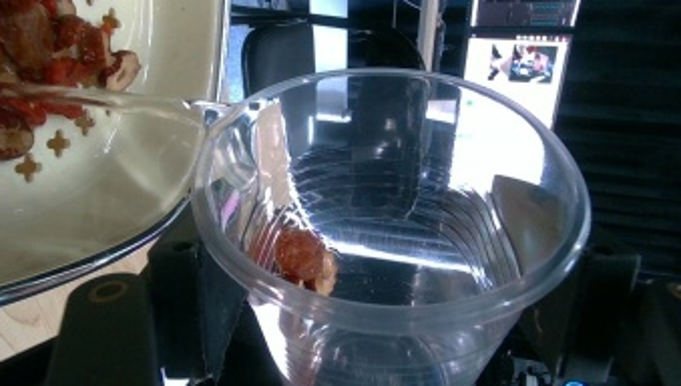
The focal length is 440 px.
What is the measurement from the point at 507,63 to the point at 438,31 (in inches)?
16.72

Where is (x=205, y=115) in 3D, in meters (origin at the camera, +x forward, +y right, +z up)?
(0.147, -0.046, 0.027)

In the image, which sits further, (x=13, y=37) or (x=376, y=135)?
(x=376, y=135)

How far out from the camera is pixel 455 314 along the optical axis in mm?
61

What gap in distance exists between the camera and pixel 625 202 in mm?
2317

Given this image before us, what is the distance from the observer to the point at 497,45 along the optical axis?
174.0 cm

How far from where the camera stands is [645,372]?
6.8 centimetres

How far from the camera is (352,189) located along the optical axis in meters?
0.139

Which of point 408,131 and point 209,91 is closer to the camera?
point 408,131

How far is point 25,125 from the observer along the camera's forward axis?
0.103 meters

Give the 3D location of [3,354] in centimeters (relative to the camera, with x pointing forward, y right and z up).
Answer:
(22.2, -17.9, -8.6)

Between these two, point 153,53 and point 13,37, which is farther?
point 153,53

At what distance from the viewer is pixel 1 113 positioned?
0.098m

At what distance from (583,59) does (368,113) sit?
88.93 inches

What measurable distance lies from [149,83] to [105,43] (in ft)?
0.079

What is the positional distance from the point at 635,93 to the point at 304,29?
1.746 meters

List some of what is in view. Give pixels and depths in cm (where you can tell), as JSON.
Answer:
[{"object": "clear cup", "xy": [392, 250]}, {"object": "bowl", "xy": [101, 198], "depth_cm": 13.0}]

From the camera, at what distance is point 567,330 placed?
77 millimetres
